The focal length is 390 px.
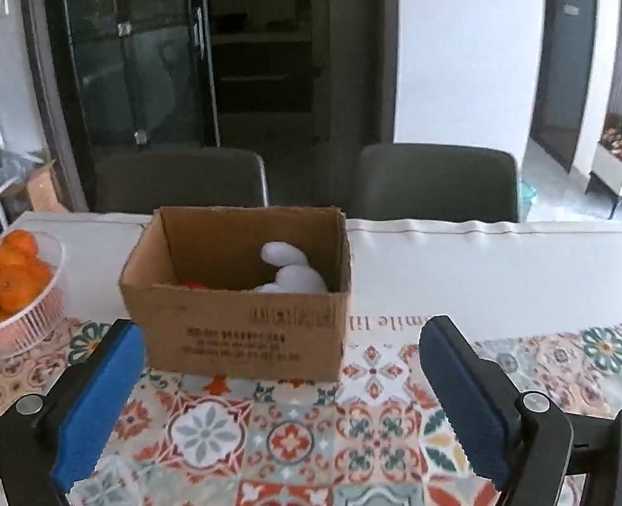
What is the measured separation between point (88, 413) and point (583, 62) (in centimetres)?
339.1

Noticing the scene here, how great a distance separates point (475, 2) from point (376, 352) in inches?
51.95

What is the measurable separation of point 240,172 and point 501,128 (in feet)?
3.978

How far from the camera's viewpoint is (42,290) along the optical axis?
0.454 metres

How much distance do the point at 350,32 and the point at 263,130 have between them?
68.88 inches

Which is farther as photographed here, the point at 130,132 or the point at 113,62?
the point at 130,132

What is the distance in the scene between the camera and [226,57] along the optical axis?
9.750 ft

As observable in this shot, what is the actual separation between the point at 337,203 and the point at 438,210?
1197mm

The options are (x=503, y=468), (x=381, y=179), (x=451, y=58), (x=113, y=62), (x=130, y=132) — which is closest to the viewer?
(x=503, y=468)

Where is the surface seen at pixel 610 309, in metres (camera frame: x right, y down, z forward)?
(0.505, 0.108, 0.516)

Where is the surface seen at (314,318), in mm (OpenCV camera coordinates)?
(4, 64, 378)

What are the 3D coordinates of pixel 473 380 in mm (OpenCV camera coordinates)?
(41, 32, 89)

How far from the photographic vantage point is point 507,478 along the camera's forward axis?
0.215 feet

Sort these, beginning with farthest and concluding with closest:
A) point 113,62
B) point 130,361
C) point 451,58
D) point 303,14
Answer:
1. point 303,14
2. point 113,62
3. point 451,58
4. point 130,361

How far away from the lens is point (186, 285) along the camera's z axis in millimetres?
529

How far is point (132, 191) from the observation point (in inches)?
29.45

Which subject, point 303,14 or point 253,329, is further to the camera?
point 303,14

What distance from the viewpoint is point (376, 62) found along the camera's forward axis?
1.420 m

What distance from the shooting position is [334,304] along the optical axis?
366mm

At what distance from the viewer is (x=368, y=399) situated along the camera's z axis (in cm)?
43.4

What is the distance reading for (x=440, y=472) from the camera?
1.157ft

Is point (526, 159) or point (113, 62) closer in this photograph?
point (113, 62)

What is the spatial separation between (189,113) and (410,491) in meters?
1.599
